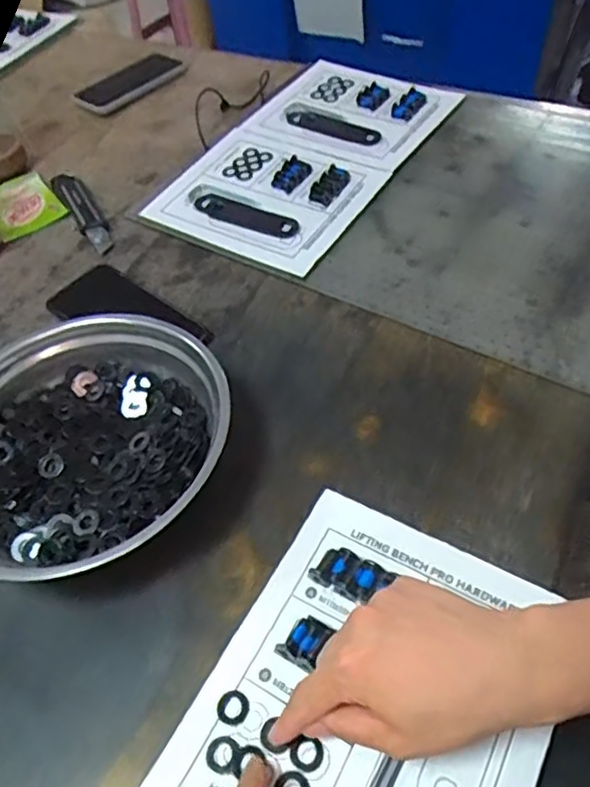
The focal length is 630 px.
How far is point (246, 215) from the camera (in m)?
0.68
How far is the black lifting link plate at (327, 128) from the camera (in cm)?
77.1
